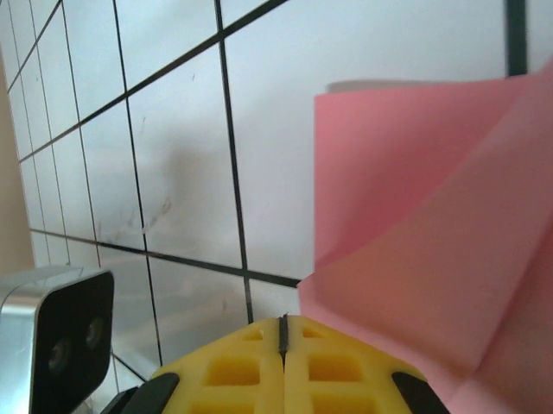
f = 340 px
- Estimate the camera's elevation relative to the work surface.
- 9.1 centimetres.
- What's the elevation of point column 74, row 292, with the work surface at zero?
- 6.4 centimetres.
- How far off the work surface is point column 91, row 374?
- 6.1 centimetres.
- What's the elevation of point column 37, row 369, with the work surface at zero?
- 7.8 centimetres.
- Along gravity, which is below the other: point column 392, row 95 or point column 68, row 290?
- Point column 392, row 95.
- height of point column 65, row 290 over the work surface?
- 6.7 centimetres.
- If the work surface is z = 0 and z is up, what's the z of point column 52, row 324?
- 7.2 centimetres.
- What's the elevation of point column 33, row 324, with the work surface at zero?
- 7.7 centimetres.
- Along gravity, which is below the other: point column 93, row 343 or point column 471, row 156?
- Point column 471, row 156.
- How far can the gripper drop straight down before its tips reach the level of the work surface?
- 2.9 centimetres.
